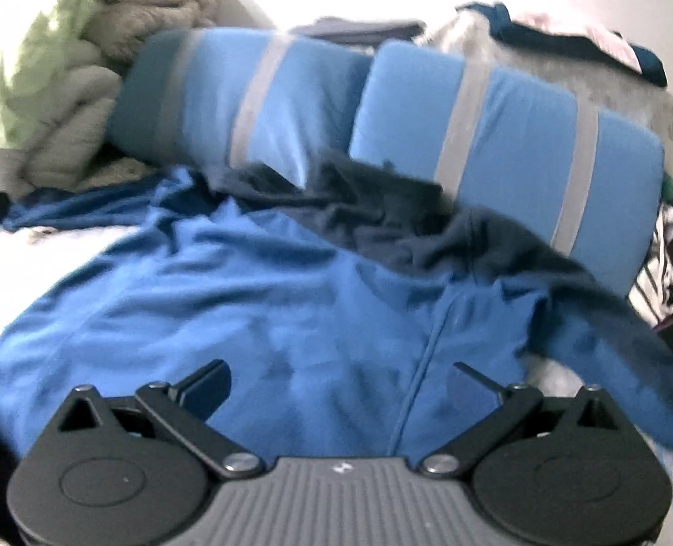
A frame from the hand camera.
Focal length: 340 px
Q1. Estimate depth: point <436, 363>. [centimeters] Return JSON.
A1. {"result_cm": 32}

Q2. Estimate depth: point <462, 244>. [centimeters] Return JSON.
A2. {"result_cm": 44}

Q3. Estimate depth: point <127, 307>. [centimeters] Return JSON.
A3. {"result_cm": 32}

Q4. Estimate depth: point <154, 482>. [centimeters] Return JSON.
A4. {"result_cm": 4}

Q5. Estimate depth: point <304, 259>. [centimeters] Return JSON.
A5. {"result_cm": 42}

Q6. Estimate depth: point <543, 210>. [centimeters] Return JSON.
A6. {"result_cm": 46}

